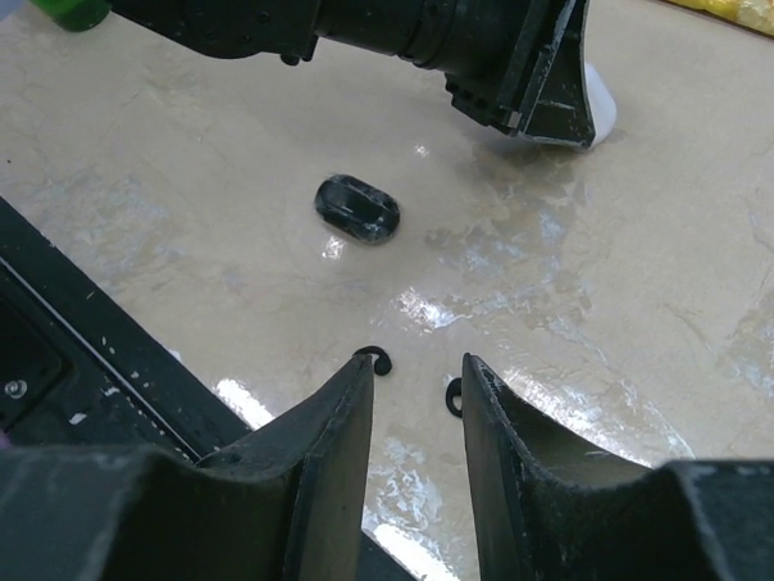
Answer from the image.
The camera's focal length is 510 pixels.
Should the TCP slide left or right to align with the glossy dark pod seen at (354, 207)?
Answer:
It's left for the glossy dark pod seen at (354, 207).
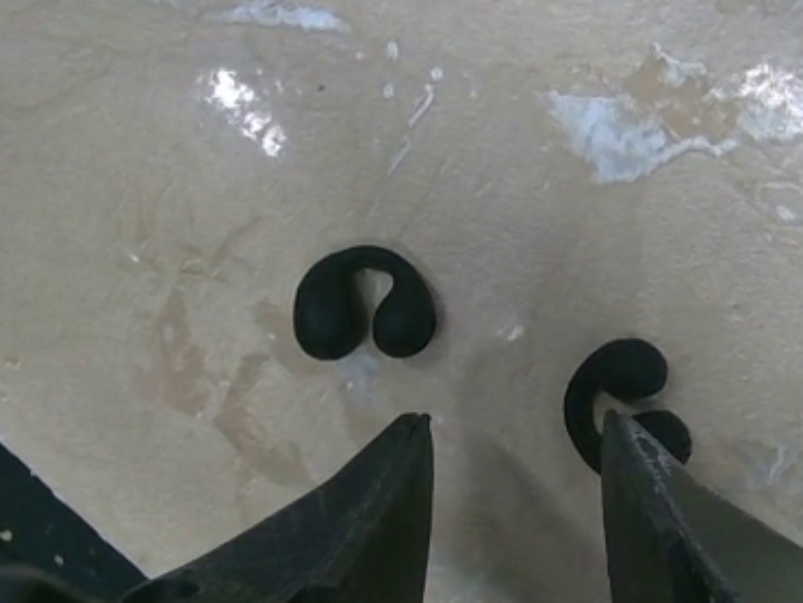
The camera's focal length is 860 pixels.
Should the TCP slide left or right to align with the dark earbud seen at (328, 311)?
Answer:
It's left for the dark earbud seen at (328, 311).
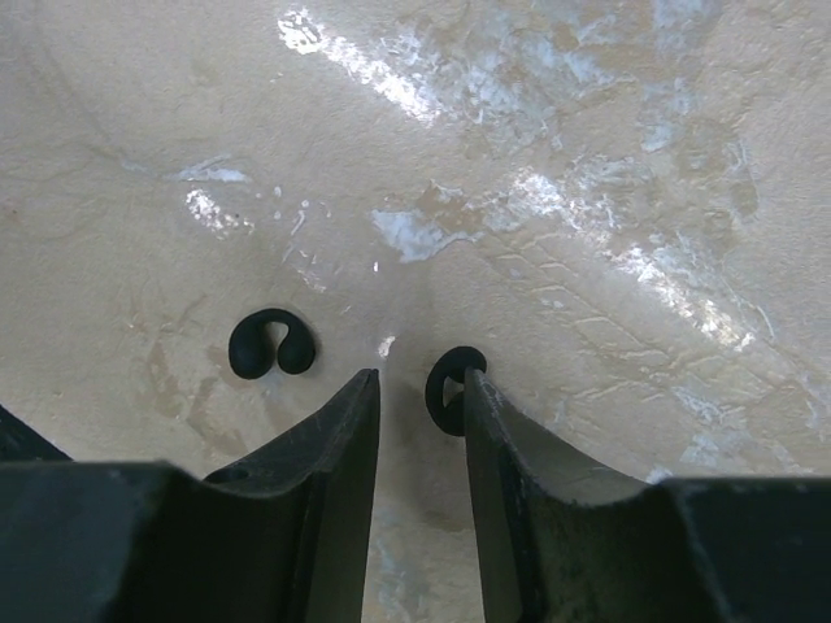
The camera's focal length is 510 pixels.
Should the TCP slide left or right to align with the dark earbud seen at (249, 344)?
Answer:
It's left for the dark earbud seen at (249, 344).
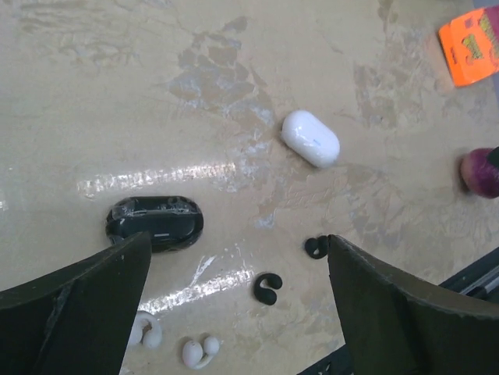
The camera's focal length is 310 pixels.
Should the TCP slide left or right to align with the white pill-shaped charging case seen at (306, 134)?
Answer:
It's right for the white pill-shaped charging case seen at (306, 134).
